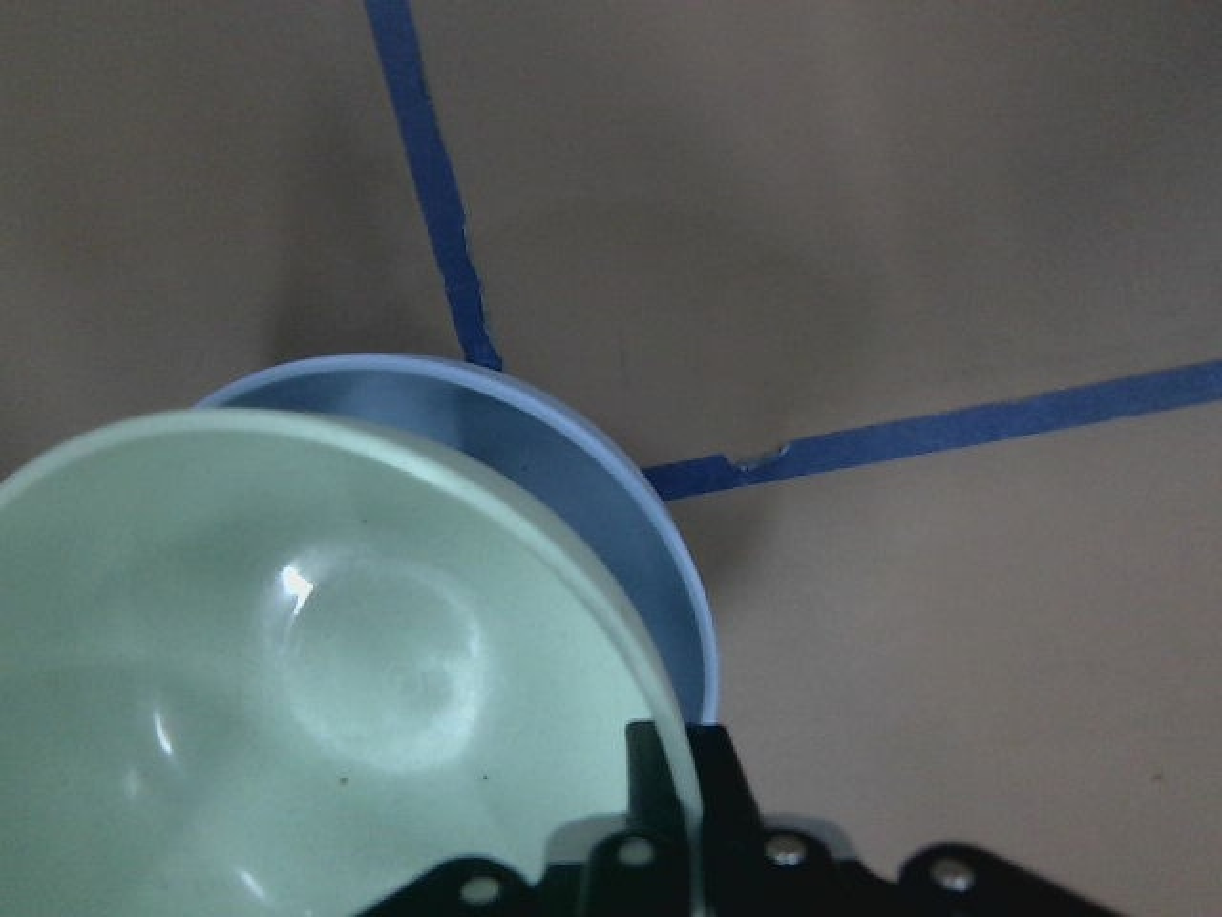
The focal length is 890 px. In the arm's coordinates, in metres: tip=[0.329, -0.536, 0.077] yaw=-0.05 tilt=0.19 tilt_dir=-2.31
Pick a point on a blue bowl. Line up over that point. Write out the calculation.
Blue bowl: at (642, 524)
Going straight down, the gripper lands at: (695, 591)
Gap right in the picture ≈ -0.012 m
Gap up in the picture ≈ 0.026 m
Picture right, in the arm's axes = (cos(yaw), sin(yaw)) = (cos(-0.05), sin(-0.05)) = (0.999, -0.050)
Picture up, in the arm's axes = (-sin(yaw), cos(yaw)) = (0.050, 0.999)
Move = gap right × picture right + gap up × picture up = -0.012 × (0.999, -0.050) + 0.026 × (0.050, 0.999) = (-0.011, 0.027) m
Goal = tip + move = (0.329, -0.536) + (-0.011, 0.027) = (0.318, -0.509) m
Distance to move = √((-0.011)² + 0.027²) = 0.029 m
Already lined up (within 0.02 m)? 0.029 ≥ 0.02, so no
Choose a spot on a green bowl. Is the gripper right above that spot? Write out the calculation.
Green bowl: at (325, 669)
Going straight down, the gripper lands at: (695, 591)
Gap right in the picture ≈ -0.083 m
Gap up in the picture ≈ 0.001 m
Picture right, in the arm's axes = (cos(yaw), sin(yaw)) = (cos(-0.05), sin(-0.05)) = (0.999, -0.050)
Picture up, in the arm's axes = (-sin(yaw), cos(yaw)) = (0.050, 0.999)
Move = gap right × picture right + gap up × picture up = -0.083 × (0.999, -0.050) + 0.001 × (0.050, 0.999) = (-0.083, 0.005) m
Goal = tip + move = (0.329, -0.536) + (-0.083, 0.005) = (0.246, -0.531) m
Distance to move = √((-0.083)² + 0.005²) = 0.083 m
Lined up (within 0.02 m)? 0.083 ≥ 0.02, so no
